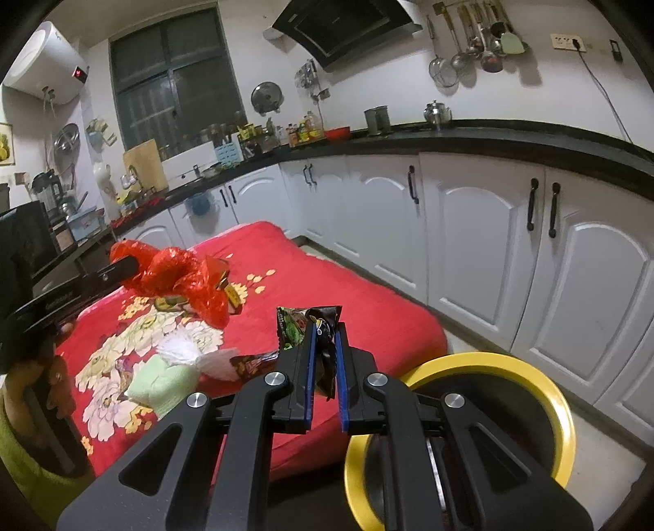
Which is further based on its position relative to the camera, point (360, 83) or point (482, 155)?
point (360, 83)

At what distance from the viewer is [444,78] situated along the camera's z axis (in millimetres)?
839

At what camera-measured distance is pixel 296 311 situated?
145 mm

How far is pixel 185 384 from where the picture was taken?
0.763 ft

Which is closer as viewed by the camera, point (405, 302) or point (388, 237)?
point (405, 302)

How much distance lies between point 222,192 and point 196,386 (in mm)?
1531

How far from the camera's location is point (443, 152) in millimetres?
576

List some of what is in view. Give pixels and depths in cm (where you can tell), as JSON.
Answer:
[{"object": "dark wrapper", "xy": [249, 364], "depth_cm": 25.8}, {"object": "yellow-rimmed bin", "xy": [544, 388]}, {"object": "green cloth", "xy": [164, 382], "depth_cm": 23.1}]

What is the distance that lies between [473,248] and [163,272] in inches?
28.81

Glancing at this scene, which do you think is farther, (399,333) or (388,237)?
(388,237)

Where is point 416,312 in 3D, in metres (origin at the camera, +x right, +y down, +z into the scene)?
(0.122, 0.060, 0.318)

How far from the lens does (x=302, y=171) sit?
1.41 meters

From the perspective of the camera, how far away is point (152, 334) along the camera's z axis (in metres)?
0.36

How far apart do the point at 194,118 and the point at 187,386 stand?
7.638 feet

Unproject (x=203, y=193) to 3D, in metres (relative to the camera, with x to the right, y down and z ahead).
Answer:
(-0.776, -0.473, 1.418)

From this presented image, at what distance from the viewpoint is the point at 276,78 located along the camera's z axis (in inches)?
71.65

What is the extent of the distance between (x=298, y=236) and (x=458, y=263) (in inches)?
53.50

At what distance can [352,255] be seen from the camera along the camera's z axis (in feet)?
4.46
